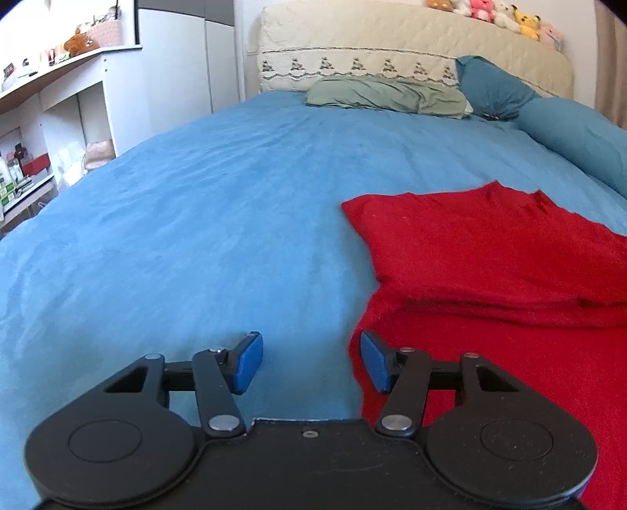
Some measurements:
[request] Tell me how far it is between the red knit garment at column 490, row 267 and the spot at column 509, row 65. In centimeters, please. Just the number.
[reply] 159.7
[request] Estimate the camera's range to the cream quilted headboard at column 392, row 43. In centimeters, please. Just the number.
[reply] 104.8
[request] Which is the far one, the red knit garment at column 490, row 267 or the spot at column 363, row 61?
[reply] spot at column 363, row 61
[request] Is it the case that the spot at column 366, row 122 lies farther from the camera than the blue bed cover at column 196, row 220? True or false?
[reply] True.
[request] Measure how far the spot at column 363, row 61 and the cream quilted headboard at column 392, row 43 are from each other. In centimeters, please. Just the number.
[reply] 18.5
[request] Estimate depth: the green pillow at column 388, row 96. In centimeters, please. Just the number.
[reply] 90.2
